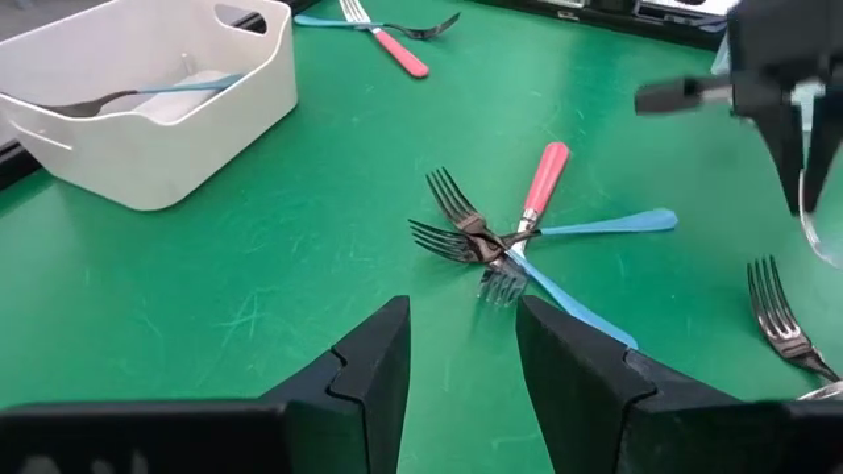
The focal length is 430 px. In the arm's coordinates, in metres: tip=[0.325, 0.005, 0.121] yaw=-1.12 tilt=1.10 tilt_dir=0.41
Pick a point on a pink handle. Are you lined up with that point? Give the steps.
Pink handle: pixel (416, 67)
Going straight down, the gripper lands at: (431, 461)
Error right in the picture ≈ -0.013 m
Error up in the picture ≈ 0.373 m
Picture right, in the arm's axes = (cos(yaw), sin(yaw)) = (cos(-1.12), sin(-1.12)) = (0.436, -0.900)
Picture up, in the arm's axes = (-sin(yaw), cos(yaw)) = (0.900, 0.436)
Move = error right × picture right + error up × picture up = -0.013 × (0.436, -0.900) + 0.373 × (0.900, 0.436) = (0.330, 0.174) m
Target = tip + move = (0.325, 0.005) + (0.330, 0.174) = (0.655, 0.179) m
Length of the move = √(0.330² + 0.174²) = 0.373 m
Lined up (within 0.02 m)? 0.373 ≥ 0.02, so no
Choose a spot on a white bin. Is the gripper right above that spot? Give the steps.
White bin: pixel (133, 156)
Going straight down, the gripper lands at: (431, 461)
Error right in the picture ≈ -0.190 m
Error up in the picture ≈ 0.161 m
Picture right, in the arm's axes = (cos(yaw), sin(yaw)) = (cos(-1.12), sin(-1.12)) = (0.436, -0.900)
Picture up, in the arm's axes = (-sin(yaw), cos(yaw)) = (0.900, 0.436)
Move = error right × picture right + error up × picture up = -0.190 × (0.436, -0.900) + 0.161 × (0.900, 0.436) = (0.062, 0.241) m
Target = tip + move = (0.325, 0.005) + (0.062, 0.241) = (0.387, 0.246) m
Length of the move = √(0.062² + 0.241²) = 0.249 m
Lined up (within 0.02 m)? 0.249 ≥ 0.02, so no
